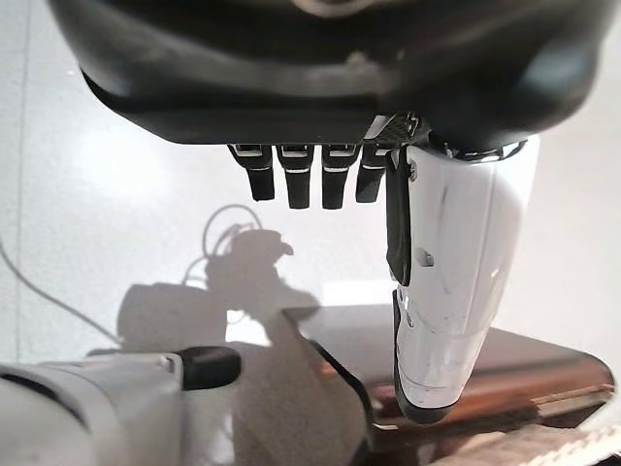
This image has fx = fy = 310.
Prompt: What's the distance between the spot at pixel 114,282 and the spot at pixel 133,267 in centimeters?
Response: around 3.4 cm

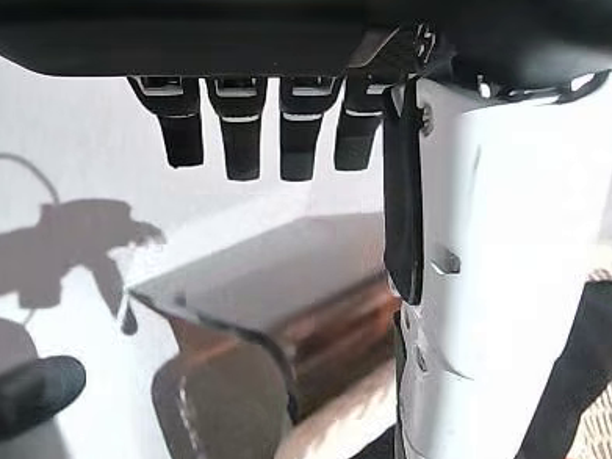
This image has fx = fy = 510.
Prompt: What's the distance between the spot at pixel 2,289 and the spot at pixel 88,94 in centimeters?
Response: around 22.4 cm

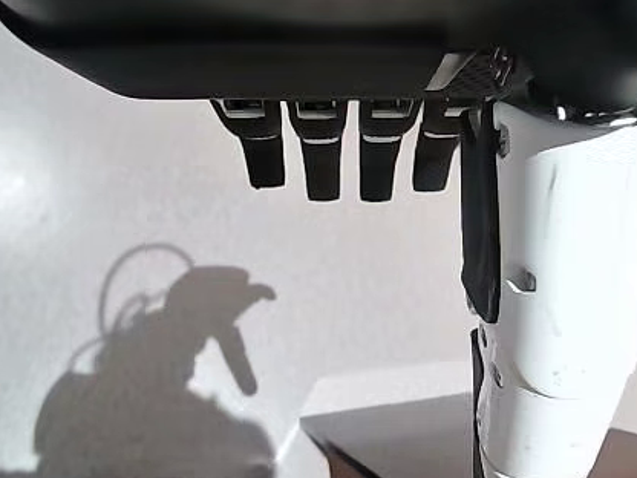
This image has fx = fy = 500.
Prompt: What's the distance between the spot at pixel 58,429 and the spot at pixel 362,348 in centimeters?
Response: around 34.7 cm

